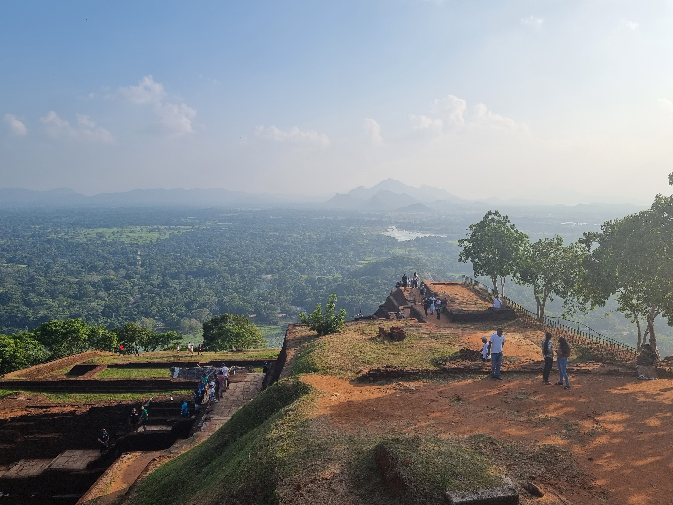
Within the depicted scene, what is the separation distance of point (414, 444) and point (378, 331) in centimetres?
1090

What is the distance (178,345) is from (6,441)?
54.2ft

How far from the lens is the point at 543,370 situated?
12.0 meters

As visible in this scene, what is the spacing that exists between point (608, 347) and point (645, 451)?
864 cm

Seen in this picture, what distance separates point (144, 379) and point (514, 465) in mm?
18668

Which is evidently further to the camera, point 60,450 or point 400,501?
point 60,450

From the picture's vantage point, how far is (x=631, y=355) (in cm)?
1444

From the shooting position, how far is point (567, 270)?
61.8ft

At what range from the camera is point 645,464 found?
288 inches

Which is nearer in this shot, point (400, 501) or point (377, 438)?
point (400, 501)

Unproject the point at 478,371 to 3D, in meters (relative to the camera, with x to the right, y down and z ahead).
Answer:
(4.36, 3.66, 12.61)

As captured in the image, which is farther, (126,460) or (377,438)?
(126,460)

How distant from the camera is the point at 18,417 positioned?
16823 mm

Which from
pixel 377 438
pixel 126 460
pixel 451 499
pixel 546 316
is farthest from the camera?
pixel 546 316

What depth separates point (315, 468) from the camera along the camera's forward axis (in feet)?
23.7

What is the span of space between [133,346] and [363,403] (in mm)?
32057

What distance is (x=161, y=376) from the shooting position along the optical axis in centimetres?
2197

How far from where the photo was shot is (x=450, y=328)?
19.0m

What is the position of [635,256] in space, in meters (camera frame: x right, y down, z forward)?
(9.94, 0.14, 13.64)

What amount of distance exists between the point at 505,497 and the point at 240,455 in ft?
17.9

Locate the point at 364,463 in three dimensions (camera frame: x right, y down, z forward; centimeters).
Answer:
(47, 362, 709)

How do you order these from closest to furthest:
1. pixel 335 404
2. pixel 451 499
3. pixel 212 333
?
pixel 451 499
pixel 335 404
pixel 212 333

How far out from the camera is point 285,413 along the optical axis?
31.9 ft
